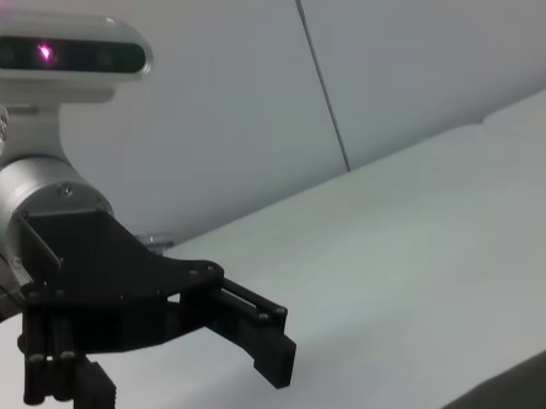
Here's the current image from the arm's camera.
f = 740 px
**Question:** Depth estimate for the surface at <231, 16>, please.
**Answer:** Roughly 79.9 cm

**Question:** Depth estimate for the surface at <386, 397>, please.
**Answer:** Roughly 46.1 cm

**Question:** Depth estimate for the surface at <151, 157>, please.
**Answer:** Roughly 82.6 cm

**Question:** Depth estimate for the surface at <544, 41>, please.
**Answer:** Roughly 91.0 cm

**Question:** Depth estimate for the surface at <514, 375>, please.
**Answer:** Roughly 43.9 cm

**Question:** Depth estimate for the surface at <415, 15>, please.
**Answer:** Roughly 85.5 cm

